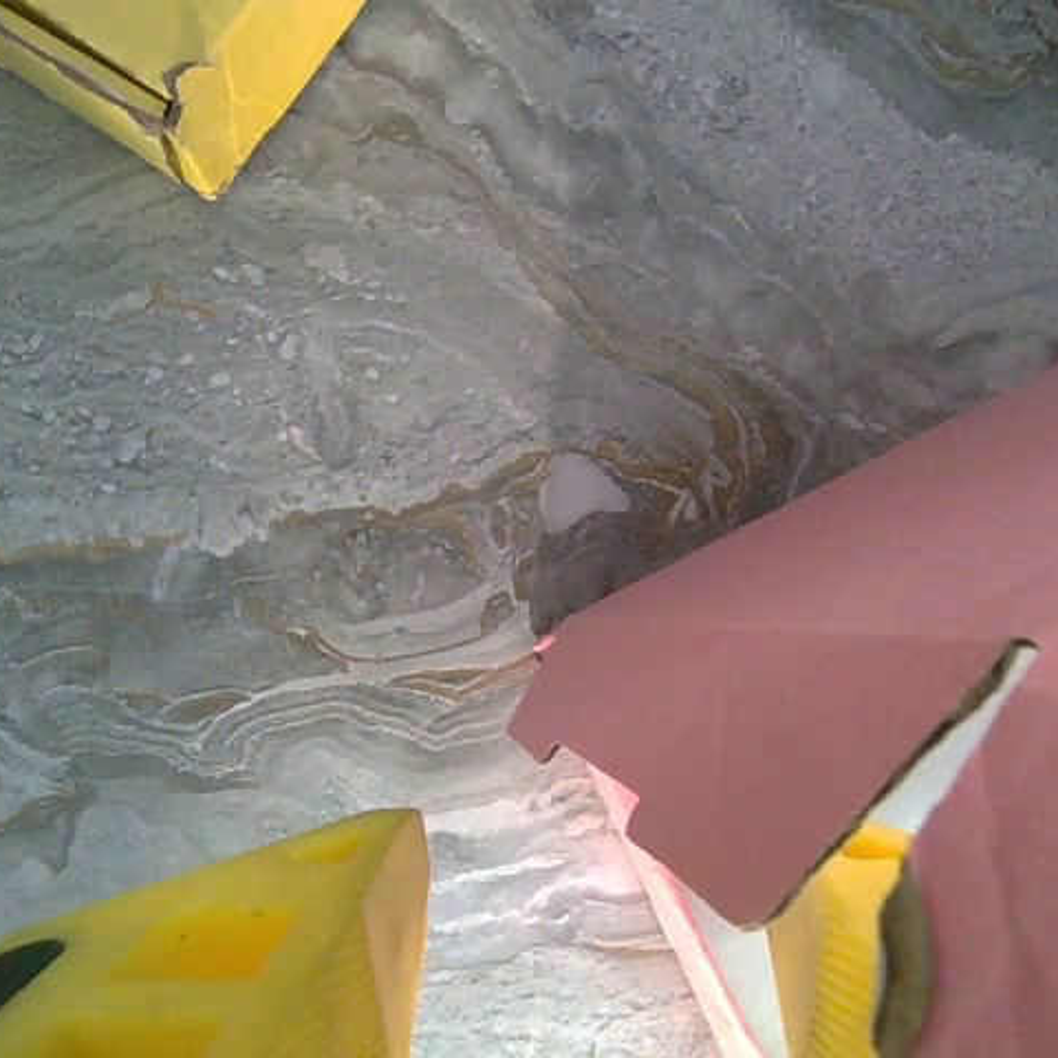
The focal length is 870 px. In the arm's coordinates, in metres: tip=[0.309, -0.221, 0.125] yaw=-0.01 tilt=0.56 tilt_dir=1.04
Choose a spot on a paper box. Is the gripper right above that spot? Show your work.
Paper box: at (188, 82)
Going straight down, the gripper lands at: (451, 698)
Gap right in the image ≈ -0.052 m
Gap up in the image ≈ 0.114 m
Image right, in the arm's axes = (cos(yaw), sin(yaw)) = (cos(-0.01), sin(-0.01)) = (1.000, -0.010)
Image up, in the arm's axes = (-sin(yaw), cos(yaw)) = (0.010, 1.000)
Move = gap right * image right + gap up * image up = -0.052 * (1.000, -0.010) + 0.114 * (0.010, 1.000) = (-0.051, 0.115) m
New position = tip + move = (0.309, -0.221) + (-0.051, 0.115) = (0.258, -0.106) m
Distance to move = sqrt((-0.051)^2 + 0.115^2) = 0.126 m
Lined up (within 0.02 m)? 0.126 >= 0.02, so no
